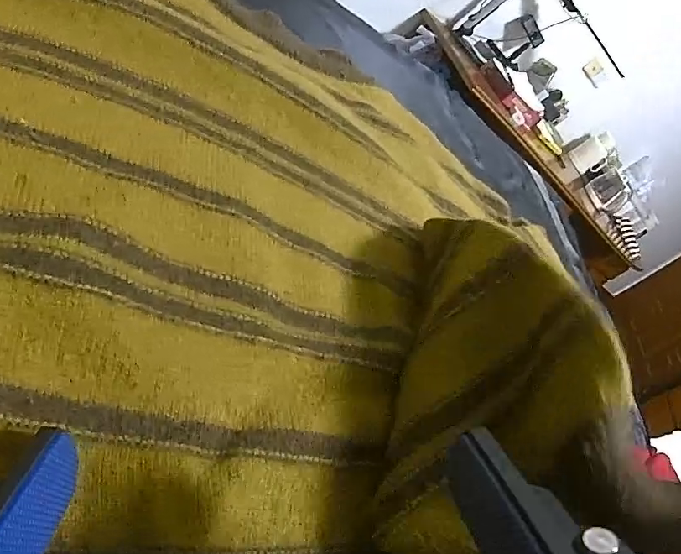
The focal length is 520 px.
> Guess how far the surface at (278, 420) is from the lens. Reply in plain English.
The scene depth at the surface at (278, 420) is 6.3 inches.
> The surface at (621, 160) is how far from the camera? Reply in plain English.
Along the camera's viewing axis, the surface at (621, 160) is 99.6 inches out.
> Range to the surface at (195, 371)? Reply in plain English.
Relative to the camera, the surface at (195, 371) sits at a depth of 5.7 inches.
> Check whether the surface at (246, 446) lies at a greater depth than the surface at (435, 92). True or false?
False.
